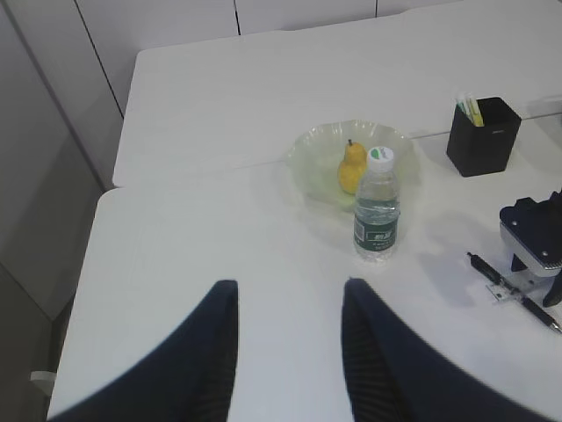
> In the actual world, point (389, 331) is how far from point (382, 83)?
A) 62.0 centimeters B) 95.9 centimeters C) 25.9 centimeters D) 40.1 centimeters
B
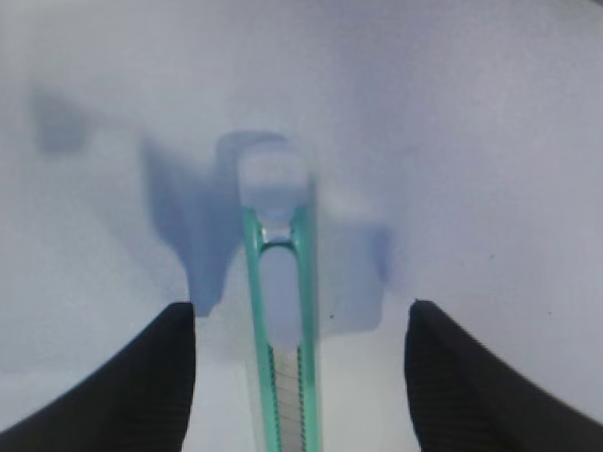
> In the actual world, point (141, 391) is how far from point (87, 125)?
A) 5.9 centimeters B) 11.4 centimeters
A
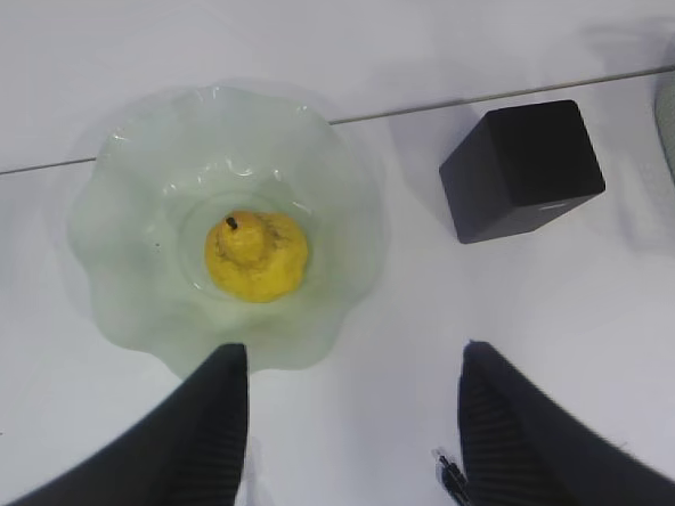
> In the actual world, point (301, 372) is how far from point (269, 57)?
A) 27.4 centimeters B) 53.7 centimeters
A
